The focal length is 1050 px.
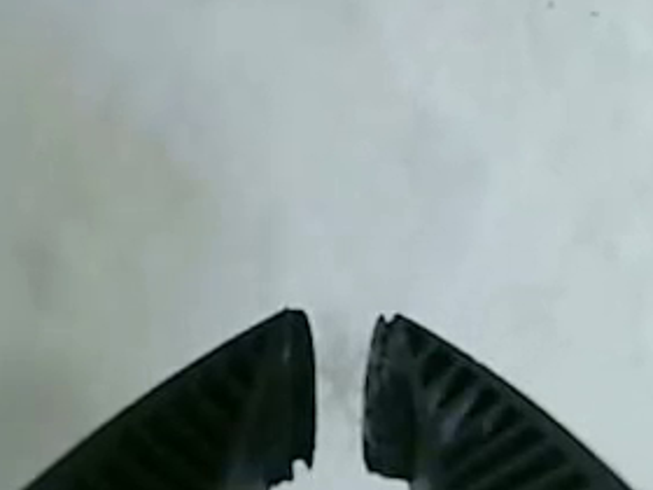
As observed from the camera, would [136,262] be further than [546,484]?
Yes

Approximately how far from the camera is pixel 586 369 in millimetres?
180

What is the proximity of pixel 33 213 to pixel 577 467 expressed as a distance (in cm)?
9.0

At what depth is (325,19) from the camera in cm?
17.5

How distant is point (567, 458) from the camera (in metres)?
0.105

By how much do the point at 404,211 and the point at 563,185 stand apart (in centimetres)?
3.1

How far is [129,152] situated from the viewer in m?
0.163

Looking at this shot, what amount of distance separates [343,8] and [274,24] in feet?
0.042

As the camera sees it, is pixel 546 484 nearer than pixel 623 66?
Yes

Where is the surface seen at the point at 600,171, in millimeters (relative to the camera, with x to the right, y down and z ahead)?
(49, -13, 186)

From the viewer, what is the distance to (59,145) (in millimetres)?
160

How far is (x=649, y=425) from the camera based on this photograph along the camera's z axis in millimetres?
182

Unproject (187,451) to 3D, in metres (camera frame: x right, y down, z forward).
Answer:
(-0.014, 0.021, 0.109)

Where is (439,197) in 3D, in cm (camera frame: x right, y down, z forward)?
(1.9, -0.8, 17.6)

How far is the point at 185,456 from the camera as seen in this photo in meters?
0.108

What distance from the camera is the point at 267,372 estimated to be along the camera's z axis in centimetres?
12.2

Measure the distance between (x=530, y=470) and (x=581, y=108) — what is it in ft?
0.321

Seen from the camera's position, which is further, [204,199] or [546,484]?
[204,199]

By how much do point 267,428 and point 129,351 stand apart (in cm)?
4.6

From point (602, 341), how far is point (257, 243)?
6.3 centimetres

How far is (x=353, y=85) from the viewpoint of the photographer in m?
0.174
